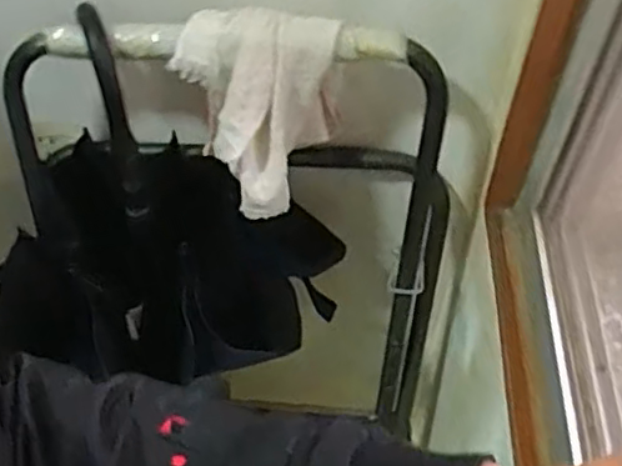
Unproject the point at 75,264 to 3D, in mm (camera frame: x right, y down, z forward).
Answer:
(-330, 43, 1040)

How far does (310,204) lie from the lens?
1.091 m

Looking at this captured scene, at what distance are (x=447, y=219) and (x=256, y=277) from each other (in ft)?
0.898

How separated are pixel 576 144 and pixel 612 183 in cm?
16.1

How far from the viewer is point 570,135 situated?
0.731m

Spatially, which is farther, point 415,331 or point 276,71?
point 415,331

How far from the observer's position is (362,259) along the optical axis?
1185 mm

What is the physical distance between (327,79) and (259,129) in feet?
0.314

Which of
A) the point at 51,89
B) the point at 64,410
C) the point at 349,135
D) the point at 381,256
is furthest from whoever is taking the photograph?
the point at 381,256

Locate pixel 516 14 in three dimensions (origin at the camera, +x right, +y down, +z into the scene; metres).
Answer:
(0.235, -0.252, 0.941)

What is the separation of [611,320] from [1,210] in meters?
0.788

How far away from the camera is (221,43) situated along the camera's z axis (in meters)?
0.827

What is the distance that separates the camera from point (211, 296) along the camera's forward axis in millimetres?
1097

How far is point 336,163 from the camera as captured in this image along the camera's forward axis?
3.362 ft

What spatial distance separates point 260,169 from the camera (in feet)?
2.890

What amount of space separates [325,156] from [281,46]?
8.69 inches

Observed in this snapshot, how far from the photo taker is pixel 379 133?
1040 mm

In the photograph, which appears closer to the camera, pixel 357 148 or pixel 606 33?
pixel 606 33

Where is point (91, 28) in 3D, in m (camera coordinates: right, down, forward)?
(-0.240, -0.224, 0.829)

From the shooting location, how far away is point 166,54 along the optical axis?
83.7 cm

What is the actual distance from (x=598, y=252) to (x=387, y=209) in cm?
30.9

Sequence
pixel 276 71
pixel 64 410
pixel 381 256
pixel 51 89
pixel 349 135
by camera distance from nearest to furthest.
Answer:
pixel 64 410 < pixel 276 71 < pixel 51 89 < pixel 349 135 < pixel 381 256
